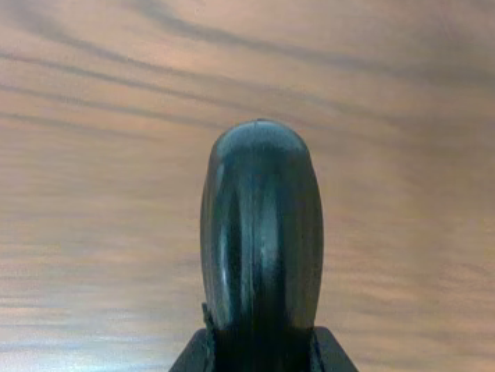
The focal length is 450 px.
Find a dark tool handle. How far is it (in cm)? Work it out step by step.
Position in the image: (263, 213)
Endpoints: (205, 285), (319, 285)
Size in pixels = 319 - 205 = 114 px
True size ≈ 2.1 cm
Depth = focal length * true size / size in pixels = 450 * 2.1 / 114 = 8.3 cm
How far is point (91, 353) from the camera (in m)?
0.256
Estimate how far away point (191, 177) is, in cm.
26.7
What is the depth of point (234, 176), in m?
0.080
